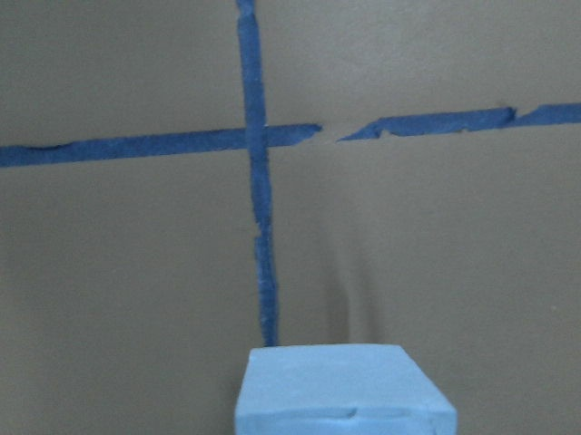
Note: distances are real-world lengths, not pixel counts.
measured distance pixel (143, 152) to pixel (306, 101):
8.3 cm
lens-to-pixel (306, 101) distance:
20.6 cm
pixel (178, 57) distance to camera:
20.5 cm
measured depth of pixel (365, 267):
20.6 cm
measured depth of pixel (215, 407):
20.3 cm
